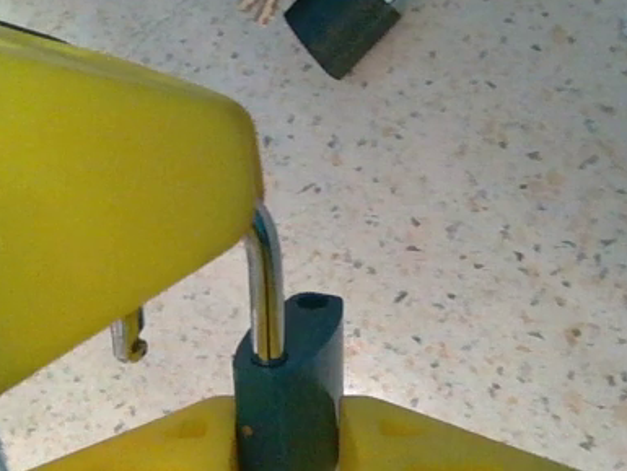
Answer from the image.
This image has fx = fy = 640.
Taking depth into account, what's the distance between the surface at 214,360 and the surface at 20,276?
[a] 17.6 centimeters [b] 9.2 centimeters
[a]
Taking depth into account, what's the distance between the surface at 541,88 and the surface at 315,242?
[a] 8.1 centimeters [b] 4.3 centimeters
[a]
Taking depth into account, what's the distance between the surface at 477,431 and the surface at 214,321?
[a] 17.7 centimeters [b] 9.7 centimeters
[b]
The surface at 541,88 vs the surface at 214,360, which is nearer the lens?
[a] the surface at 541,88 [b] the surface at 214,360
[a]
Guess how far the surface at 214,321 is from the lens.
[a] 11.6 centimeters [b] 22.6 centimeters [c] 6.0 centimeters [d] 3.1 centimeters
[b]
